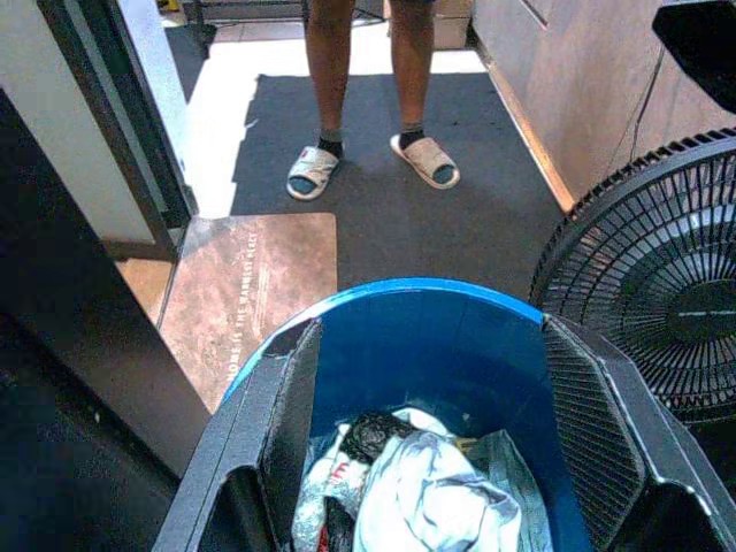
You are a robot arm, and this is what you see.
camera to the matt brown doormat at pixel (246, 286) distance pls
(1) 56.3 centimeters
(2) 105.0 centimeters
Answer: (2)
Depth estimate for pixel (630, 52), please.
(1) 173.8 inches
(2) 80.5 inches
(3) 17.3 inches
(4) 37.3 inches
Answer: (4)
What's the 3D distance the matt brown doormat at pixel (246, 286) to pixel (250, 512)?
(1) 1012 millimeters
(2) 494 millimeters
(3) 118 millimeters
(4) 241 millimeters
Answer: (1)
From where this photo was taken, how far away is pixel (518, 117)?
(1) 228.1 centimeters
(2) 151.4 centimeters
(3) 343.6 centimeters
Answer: (2)
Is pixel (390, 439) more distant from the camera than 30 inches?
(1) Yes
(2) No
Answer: (2)
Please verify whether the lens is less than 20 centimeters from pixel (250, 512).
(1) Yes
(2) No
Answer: (1)
